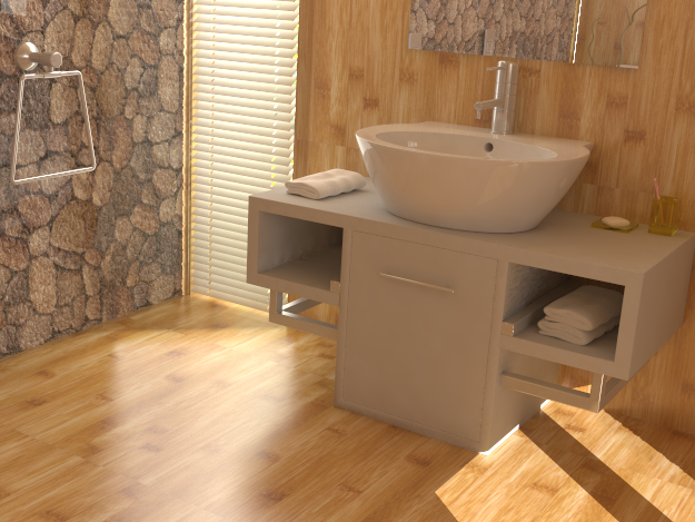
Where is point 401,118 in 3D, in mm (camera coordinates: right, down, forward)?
(169, -444, 3097)

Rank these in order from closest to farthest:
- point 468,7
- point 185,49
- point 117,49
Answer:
1. point 468,7
2. point 117,49
3. point 185,49

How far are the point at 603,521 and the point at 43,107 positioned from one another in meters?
1.96

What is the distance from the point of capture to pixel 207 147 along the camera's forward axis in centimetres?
355

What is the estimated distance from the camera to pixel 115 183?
3.27 m

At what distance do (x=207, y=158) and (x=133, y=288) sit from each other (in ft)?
1.76

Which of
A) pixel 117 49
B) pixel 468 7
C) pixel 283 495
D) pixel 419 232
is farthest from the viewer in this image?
pixel 117 49

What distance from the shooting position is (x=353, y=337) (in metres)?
2.76

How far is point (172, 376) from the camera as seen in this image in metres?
2.98

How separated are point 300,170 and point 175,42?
0.63 m

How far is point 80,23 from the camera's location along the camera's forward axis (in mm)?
3014

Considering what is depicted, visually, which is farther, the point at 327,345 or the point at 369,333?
the point at 327,345

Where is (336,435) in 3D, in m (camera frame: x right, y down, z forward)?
(-0.03, 0.47, 2.67)

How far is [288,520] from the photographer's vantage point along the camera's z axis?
224cm

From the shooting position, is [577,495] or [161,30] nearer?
[577,495]

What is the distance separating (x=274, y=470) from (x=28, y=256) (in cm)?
111

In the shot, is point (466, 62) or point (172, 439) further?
point (466, 62)

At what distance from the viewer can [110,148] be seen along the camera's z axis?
127 inches

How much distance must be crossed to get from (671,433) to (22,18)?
2197mm

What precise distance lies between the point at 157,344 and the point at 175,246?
496 millimetres

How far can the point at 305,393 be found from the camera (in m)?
2.92

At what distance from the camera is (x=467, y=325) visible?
2.56 metres

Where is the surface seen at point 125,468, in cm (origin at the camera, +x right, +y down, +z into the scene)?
(-55, 51, 242)
